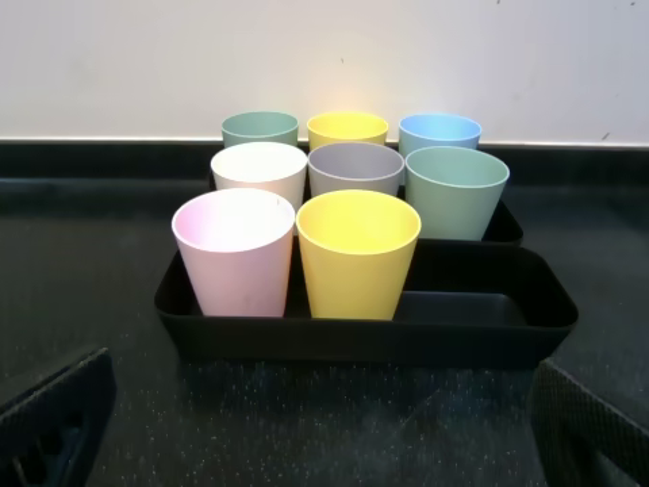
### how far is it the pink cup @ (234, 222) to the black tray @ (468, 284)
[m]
It comes to 0.188m.

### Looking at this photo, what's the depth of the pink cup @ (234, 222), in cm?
It's about 30.6cm away.

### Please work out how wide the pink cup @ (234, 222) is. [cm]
Roughly 6.5cm.

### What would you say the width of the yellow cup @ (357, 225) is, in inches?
I'd say 2.6in.

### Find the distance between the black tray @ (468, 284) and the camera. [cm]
Roughly 34.3cm.

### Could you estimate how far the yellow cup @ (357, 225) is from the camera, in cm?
Looks like 30.9cm.

